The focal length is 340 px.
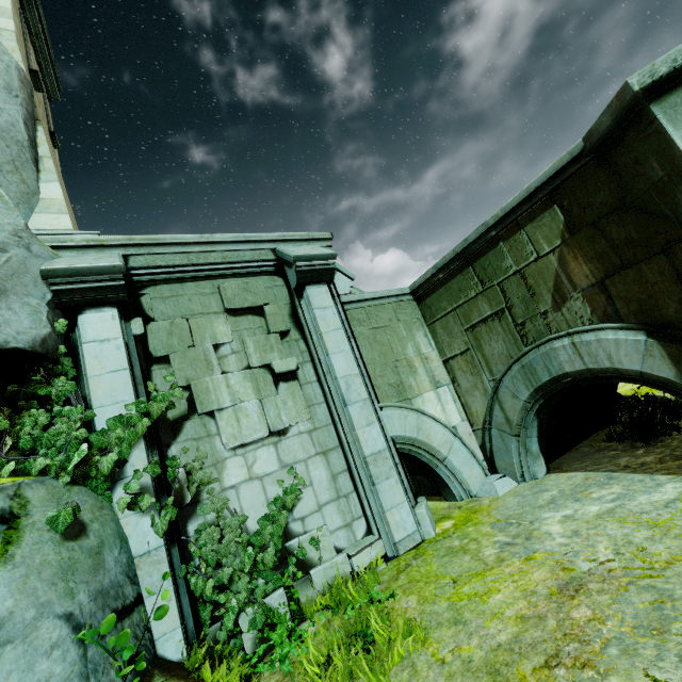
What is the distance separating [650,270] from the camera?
4.64 metres

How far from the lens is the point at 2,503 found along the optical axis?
3164 millimetres

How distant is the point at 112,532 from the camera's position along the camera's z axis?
3859mm

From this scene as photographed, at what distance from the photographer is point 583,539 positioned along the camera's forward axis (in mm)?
4102

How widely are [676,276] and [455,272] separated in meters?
3.54

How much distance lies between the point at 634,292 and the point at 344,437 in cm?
483

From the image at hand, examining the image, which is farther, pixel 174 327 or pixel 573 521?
pixel 174 327

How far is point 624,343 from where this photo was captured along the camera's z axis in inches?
193

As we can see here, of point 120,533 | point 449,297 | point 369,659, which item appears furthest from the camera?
point 449,297

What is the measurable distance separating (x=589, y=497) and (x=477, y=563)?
7.08ft

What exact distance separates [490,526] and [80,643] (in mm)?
5189

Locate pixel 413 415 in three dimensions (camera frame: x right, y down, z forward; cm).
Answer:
(151, 153, 705)

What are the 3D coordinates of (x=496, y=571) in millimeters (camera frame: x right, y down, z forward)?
(1860, 2767, 4090)

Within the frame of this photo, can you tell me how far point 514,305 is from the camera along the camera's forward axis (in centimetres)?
637

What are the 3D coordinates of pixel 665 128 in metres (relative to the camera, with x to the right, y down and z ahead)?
(3.74, -2.45, 3.93)

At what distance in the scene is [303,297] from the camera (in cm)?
650

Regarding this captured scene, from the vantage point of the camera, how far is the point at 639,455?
19.7 feet

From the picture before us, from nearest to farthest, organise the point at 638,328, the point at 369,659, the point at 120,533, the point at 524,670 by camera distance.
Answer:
the point at 524,670, the point at 369,659, the point at 120,533, the point at 638,328

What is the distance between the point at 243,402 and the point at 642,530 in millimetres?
5395

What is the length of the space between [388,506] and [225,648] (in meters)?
2.79

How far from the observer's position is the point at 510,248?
20.4 feet

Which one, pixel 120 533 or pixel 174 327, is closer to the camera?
pixel 120 533

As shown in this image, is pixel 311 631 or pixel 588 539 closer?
pixel 588 539
